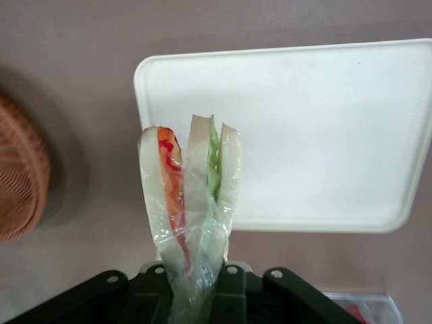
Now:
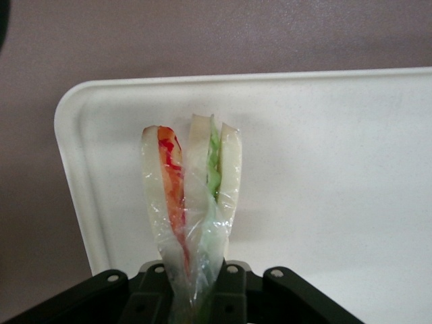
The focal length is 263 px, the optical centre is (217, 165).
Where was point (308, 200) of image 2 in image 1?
[269, 123]
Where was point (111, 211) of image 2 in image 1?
hidden
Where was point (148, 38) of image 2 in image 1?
[181, 33]
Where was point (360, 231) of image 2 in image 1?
[301, 143]
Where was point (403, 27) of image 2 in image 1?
[313, 24]
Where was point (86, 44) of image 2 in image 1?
[150, 37]
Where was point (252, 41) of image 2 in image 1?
[234, 33]
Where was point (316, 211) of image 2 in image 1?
[274, 130]
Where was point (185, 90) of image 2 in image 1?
[200, 60]
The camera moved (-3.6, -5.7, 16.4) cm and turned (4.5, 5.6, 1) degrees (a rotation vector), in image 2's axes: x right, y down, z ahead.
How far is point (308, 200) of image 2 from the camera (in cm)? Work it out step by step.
Match in image 1: (269, 123)
Lens distortion: small
With the camera's turn undone = (269, 123) rotated by (-4.5, -5.6, -1) degrees = (242, 144)
Disparity in x = 242 - 308 = -66 px
Pixels from centre = 242 - 217 = 25 px
Depth = (focal length * move right - pixels from centre * move ahead) / disparity = (263 * (-3.6) - 25 * 16.4) / (-66) = (-946.8 - 410) / (-66) = -1356.8 / (-66) = 20.6 cm
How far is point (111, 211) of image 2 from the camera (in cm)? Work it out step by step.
Match in image 1: hidden, so can't triangulate
Depth ~ 20.6 cm
